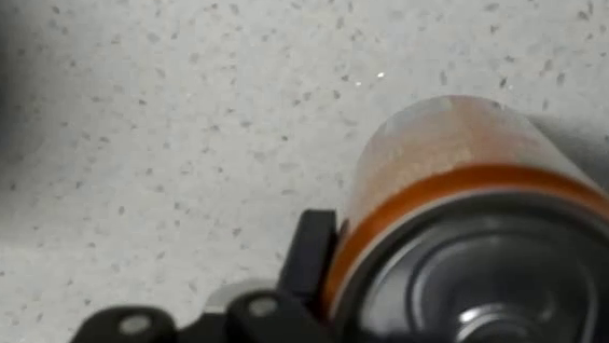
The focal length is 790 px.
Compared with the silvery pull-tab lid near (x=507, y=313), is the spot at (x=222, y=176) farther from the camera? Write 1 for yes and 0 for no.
1
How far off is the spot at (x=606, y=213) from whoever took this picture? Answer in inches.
5.0 in from the camera.
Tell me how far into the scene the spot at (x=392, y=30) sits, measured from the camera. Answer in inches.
9.5 in from the camera.
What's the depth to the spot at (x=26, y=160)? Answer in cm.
27.0 cm.
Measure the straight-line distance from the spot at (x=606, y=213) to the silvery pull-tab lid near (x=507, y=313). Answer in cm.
Around 2.3 cm.
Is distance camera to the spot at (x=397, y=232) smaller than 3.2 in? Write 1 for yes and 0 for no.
0
